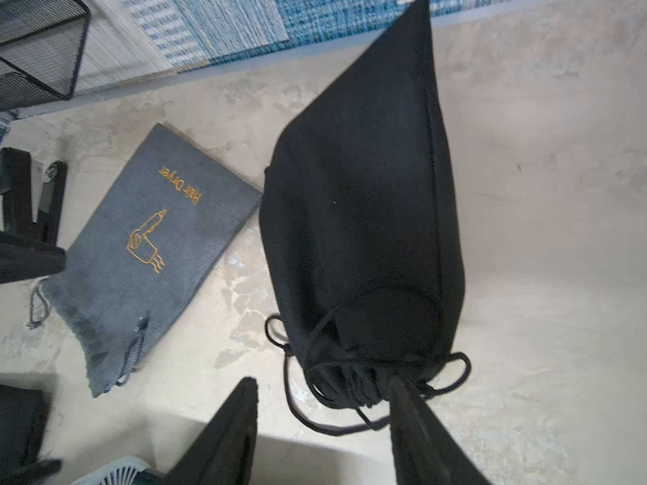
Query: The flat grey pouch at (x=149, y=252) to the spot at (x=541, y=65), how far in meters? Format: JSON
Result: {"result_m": 0.45}
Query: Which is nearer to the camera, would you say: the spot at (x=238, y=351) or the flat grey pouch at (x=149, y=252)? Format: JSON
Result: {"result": "spot at (x=238, y=351)"}
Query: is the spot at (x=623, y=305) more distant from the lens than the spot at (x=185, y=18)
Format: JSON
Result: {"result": false}
